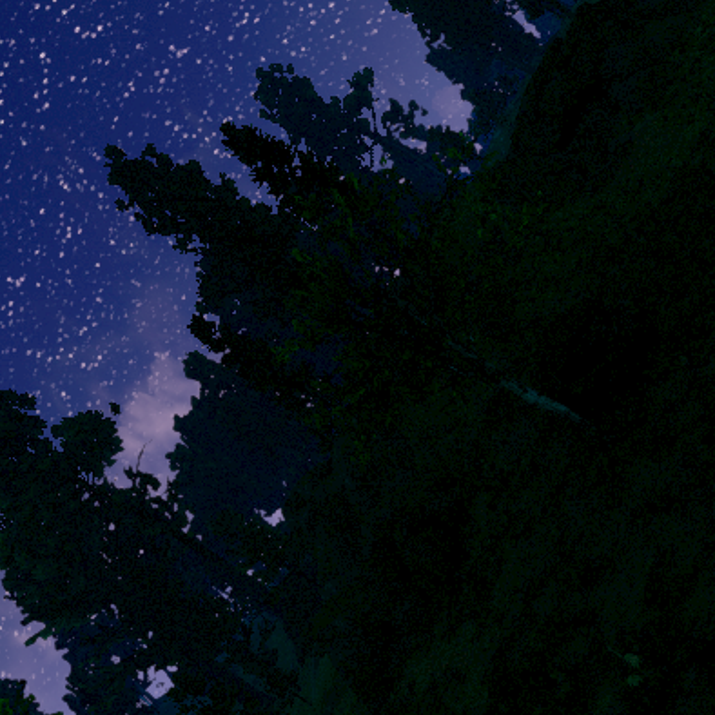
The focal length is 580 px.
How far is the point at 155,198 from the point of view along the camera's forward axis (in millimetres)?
66806

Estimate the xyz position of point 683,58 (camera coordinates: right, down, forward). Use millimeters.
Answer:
(13842, -12559, 25200)

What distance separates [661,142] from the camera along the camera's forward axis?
78.0 feet

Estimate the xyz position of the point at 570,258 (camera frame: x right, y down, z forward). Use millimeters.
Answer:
(9802, -4431, 26806)

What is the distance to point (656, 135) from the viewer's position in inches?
953

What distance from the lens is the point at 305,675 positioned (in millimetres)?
66595

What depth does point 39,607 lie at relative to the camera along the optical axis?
7348 centimetres

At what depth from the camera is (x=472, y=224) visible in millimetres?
32631

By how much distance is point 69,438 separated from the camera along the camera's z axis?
68440 millimetres

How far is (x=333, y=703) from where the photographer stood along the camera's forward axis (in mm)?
41176

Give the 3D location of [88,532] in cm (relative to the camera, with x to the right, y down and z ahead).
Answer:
(-3702, 2437, 7921)

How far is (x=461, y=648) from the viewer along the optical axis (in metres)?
20.0
